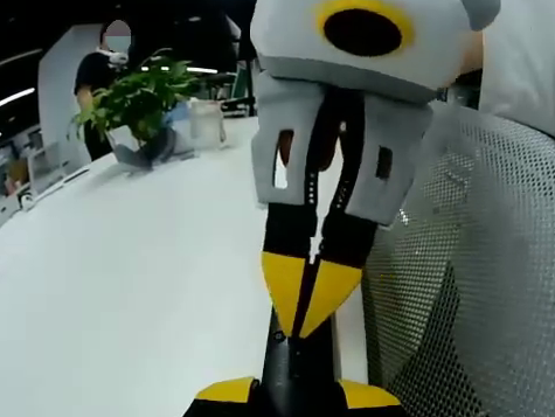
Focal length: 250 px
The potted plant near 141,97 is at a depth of 0.523 m.
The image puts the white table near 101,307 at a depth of 0.165 m.
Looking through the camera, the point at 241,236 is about 0.251 m away.
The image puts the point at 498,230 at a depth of 0.113 m.
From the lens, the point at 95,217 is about 0.340 m away.
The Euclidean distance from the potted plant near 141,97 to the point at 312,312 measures 0.652 m.
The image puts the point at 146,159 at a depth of 0.553 m.
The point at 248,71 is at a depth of 1.609 m.
